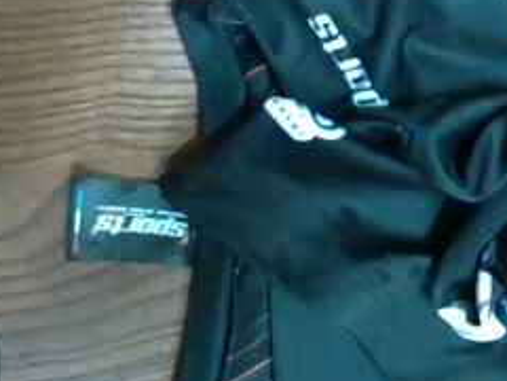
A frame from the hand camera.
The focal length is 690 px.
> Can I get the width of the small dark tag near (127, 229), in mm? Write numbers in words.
Twenty-nine millimetres
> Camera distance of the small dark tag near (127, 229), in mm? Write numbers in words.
Two hundred forty-five millimetres
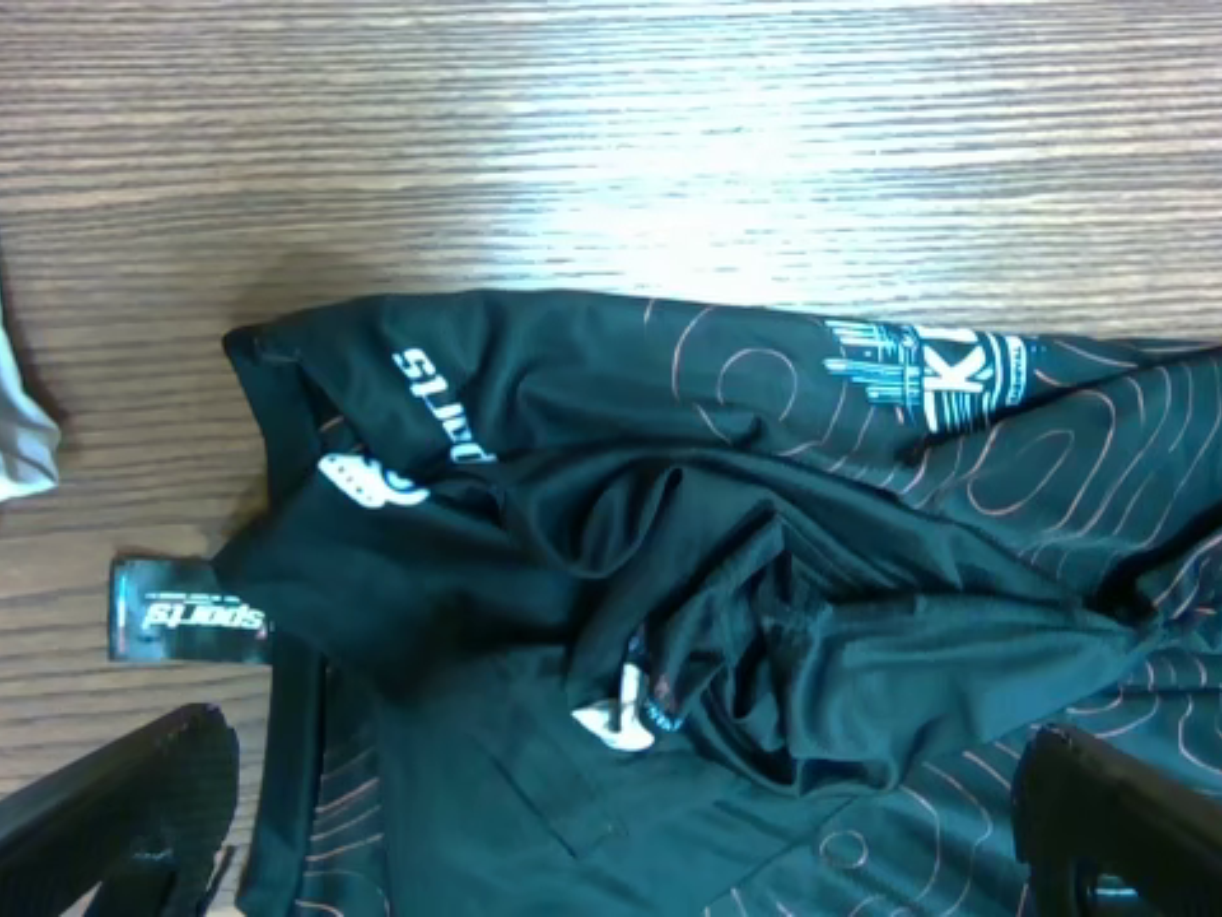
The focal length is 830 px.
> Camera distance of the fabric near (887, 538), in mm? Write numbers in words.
Two hundred forty-nine millimetres
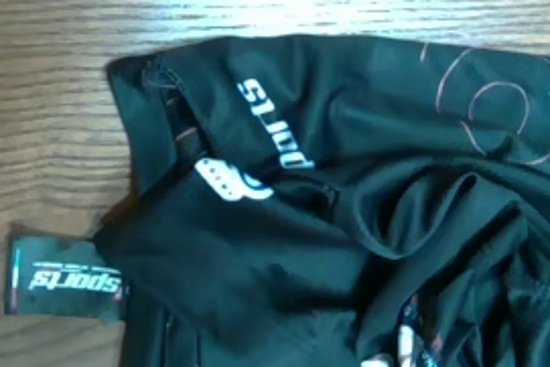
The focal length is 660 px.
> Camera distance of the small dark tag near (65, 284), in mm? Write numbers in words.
Two hundred forty-six millimetres
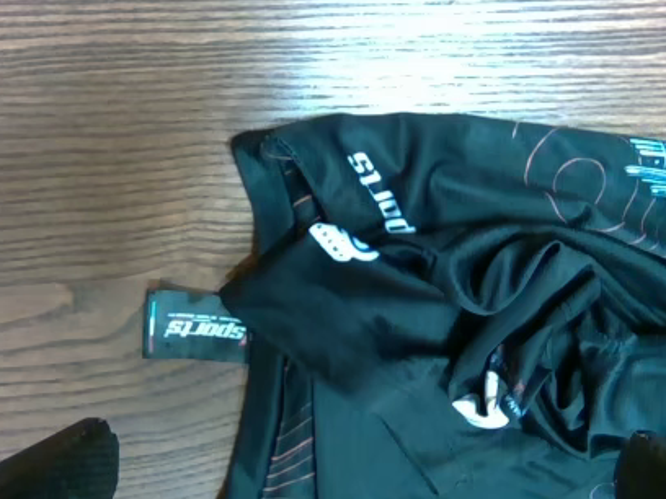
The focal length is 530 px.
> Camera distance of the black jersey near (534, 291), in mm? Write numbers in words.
Two hundred twenty-two millimetres
